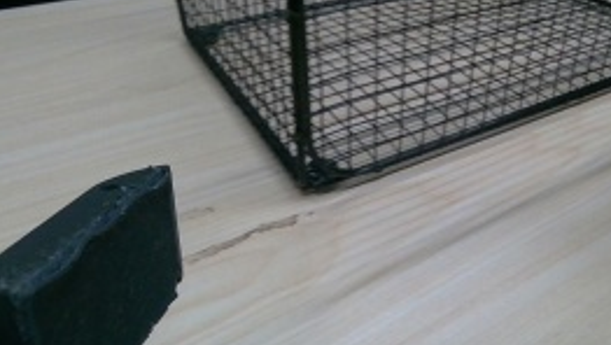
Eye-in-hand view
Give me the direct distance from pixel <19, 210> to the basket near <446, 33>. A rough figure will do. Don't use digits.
Twenty-eight centimetres
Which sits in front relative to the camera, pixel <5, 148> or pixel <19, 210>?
Pixel <19, 210>
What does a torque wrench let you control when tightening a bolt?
How much torque is applied
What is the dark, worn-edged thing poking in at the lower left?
Probably a gripper finger
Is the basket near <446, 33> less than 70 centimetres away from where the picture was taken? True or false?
True
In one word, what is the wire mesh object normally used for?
Storage
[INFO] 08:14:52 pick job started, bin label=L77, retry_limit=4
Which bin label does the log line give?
L77
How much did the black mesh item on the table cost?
I can't tell from a photo.
